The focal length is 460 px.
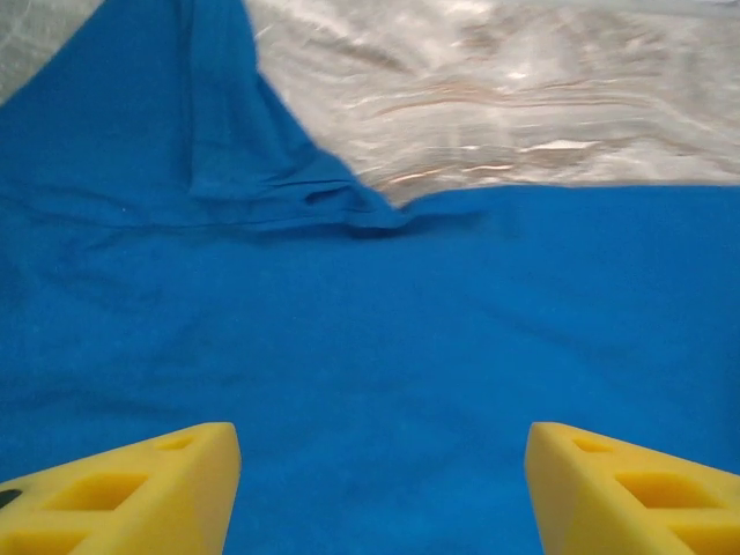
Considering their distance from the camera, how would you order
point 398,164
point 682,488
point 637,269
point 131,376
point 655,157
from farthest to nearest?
point 655,157
point 637,269
point 398,164
point 131,376
point 682,488

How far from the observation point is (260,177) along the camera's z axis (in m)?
0.241

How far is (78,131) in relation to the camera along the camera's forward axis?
0.222 meters

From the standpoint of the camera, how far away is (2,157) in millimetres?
211

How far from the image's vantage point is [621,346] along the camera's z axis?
0.972 feet

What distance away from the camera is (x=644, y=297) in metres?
0.307

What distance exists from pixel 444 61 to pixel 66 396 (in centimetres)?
28.6

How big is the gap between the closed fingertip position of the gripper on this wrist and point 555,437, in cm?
3.4

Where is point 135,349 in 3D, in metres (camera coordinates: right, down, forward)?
(-0.115, 0.034, 0.216)

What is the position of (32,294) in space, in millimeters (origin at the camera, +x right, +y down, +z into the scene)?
(-157, 7, 206)

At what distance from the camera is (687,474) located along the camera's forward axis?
0.069 meters

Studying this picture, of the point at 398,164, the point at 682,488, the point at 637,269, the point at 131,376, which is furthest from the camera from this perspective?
the point at 637,269

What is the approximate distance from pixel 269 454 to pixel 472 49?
282 mm

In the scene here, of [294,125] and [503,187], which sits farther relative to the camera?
[503,187]

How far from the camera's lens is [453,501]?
24.8 cm

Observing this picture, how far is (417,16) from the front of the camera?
11.65 inches

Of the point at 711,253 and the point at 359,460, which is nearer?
the point at 359,460

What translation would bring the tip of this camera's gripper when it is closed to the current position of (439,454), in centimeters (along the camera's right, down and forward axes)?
(3.4, 6.3, 15.8)

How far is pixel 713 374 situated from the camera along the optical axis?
316 mm

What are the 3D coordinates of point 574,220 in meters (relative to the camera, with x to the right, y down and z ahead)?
(0.132, -0.038, 0.300)

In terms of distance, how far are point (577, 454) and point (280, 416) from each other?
0.589 ft

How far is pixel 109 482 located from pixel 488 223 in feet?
0.809

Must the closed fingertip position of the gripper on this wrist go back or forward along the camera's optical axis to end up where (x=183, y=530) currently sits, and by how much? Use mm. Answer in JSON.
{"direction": "back", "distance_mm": 23}

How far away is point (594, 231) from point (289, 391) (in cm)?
22.3

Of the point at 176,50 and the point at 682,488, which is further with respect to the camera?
the point at 176,50

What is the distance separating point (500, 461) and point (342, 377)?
0.345 ft

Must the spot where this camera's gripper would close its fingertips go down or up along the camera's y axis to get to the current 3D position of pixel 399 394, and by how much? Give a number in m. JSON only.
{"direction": "down", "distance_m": 0.029}
